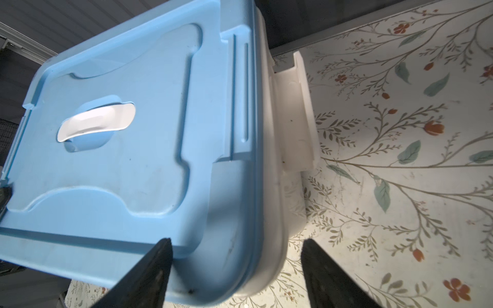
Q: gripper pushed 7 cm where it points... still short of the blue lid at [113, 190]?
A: no
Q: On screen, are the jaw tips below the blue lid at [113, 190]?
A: Yes.
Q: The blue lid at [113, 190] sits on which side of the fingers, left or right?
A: Hmm, left.
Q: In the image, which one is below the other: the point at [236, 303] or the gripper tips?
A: The point at [236, 303] appears below the gripper tips in the image.
